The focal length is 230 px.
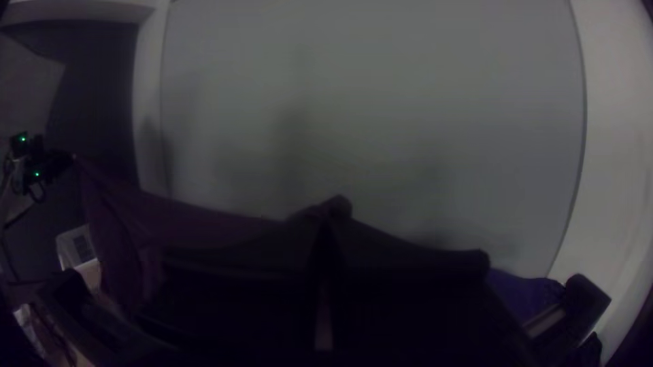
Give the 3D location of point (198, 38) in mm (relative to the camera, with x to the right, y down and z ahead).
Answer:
(-603, -553, 877)

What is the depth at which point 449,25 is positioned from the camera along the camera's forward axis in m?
0.508

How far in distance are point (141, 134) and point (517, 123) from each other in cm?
198.7

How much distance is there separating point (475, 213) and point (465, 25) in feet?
1.755

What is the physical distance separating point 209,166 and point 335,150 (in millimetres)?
607

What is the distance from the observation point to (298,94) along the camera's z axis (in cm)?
72.1

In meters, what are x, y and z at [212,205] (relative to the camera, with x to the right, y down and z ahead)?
(-0.535, 0.233, 0.983)

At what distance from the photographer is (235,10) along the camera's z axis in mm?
776

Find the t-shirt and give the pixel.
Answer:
[184,221]

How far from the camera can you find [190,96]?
3.091 ft

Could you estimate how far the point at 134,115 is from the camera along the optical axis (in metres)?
1.288

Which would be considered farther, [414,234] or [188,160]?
[188,160]

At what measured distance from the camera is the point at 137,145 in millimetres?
1313

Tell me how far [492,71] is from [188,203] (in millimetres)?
1417

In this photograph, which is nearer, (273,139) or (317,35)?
(317,35)

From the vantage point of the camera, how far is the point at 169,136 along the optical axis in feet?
3.507

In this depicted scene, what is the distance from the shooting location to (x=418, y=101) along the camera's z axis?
1.918ft

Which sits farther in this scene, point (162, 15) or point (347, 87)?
point (162, 15)
